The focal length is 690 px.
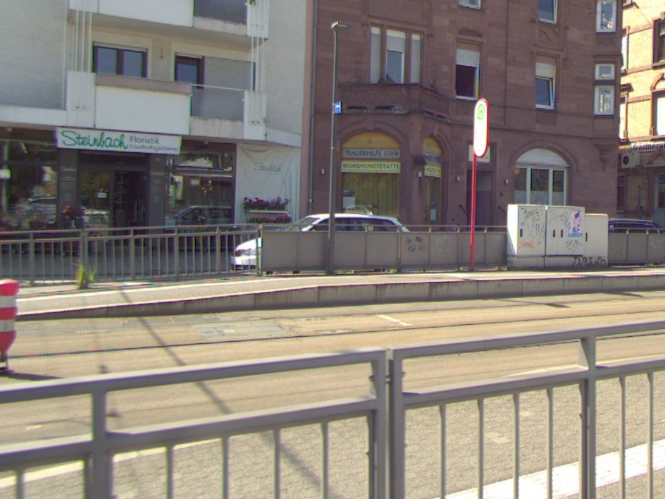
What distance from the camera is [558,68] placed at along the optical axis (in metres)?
27.2

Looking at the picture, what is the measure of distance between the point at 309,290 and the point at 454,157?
617 inches

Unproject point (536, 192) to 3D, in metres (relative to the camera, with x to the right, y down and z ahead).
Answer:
(8.34, -2.20, 27.54)

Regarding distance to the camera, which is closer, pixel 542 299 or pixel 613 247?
pixel 542 299

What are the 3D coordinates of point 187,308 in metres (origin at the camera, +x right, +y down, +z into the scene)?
(-2.04, 0.80, 10.74)

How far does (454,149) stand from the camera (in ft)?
84.3

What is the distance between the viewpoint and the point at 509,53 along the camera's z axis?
26.2 meters

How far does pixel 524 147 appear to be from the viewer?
26.9 metres

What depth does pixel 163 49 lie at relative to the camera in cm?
2192

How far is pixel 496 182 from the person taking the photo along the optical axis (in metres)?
26.4

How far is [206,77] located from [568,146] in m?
14.6

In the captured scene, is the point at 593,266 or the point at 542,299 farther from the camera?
the point at 593,266

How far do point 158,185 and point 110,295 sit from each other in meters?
11.5

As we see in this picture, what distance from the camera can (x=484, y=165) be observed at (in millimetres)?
26275

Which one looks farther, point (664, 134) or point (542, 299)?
point (664, 134)

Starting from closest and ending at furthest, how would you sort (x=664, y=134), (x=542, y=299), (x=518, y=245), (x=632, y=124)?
1. (x=542, y=299)
2. (x=518, y=245)
3. (x=664, y=134)
4. (x=632, y=124)

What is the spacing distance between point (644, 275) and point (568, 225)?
85.5 inches

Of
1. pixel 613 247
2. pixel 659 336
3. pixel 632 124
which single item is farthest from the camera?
pixel 632 124

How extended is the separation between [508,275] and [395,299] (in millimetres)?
2423

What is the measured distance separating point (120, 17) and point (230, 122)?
12.9 ft

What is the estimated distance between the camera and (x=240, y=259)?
15.1 m

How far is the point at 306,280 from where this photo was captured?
11.7 m

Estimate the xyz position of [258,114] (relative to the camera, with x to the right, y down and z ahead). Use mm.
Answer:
(-2140, -3876, 21232)
